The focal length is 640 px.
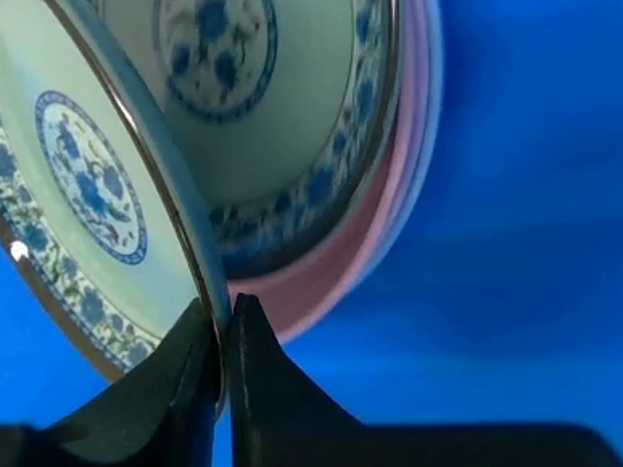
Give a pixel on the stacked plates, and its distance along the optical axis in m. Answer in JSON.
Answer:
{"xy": [247, 13], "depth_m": 0.180}

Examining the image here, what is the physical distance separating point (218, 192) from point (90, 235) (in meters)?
0.04

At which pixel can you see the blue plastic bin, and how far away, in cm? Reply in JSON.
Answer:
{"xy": [569, 158], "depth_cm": 18.9}

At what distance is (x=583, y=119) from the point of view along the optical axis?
18.3cm

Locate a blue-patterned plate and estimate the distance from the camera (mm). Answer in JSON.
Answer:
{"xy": [45, 158], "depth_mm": 191}

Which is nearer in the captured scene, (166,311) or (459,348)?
(166,311)

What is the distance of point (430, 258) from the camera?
227mm

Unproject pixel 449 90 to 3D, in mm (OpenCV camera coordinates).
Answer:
(42, -44, 201)

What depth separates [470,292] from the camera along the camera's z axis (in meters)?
0.22

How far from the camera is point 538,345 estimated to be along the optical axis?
21.4cm

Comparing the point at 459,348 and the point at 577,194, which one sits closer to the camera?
the point at 577,194

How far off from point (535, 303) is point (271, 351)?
0.13m

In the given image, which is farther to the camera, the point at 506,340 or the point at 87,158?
the point at 506,340

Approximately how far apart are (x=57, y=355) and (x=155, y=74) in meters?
0.18

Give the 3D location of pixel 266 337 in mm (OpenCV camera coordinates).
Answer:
(-8, 19, 114)

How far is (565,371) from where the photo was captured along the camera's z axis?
0.21 metres

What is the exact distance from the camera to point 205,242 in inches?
4.91

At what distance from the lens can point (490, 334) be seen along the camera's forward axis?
222 mm

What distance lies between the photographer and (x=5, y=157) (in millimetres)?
201

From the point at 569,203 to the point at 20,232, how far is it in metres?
0.18
